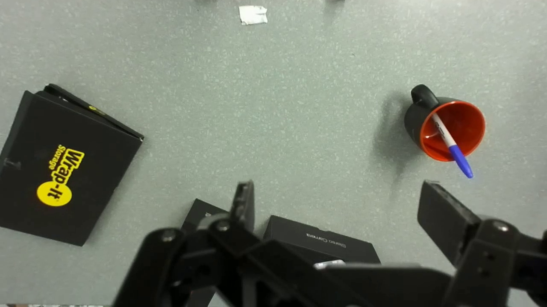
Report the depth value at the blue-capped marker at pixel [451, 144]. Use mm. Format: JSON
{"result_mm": 469}

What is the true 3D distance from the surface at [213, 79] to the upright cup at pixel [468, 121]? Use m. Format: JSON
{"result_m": 0.403}

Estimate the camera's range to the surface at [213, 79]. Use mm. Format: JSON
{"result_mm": 507}

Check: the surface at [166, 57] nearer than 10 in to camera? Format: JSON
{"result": false}

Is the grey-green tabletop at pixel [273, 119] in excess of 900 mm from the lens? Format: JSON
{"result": false}

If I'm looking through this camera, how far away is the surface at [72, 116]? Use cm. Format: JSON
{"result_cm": 48.4}

